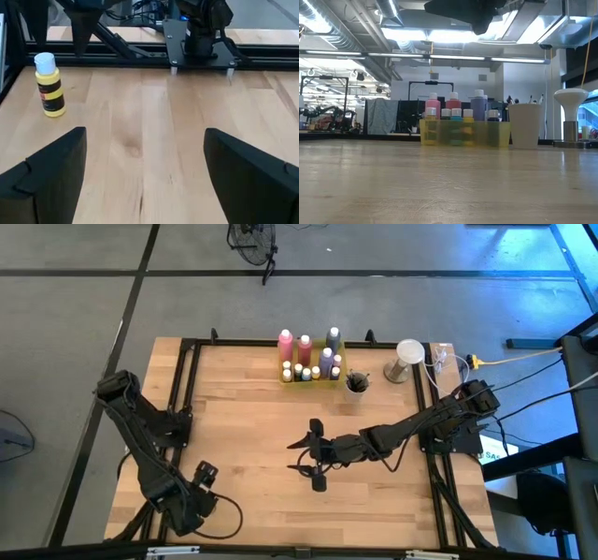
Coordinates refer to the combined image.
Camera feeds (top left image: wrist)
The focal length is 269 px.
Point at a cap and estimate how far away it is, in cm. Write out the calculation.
Pixel: (44, 60)
Edge pixels: (43, 52), (46, 74)
Apparent size = sqrt((46 - 43)^2 + (74 - 52)^2) = 22 px
Real size ≈ 3.1 cm
Distance from the camera = focal length * real size / apparent size = 269 * 3.1 / 22 = 37.9 cm
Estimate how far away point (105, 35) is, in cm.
49.2
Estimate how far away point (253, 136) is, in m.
0.39
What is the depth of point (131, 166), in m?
0.35
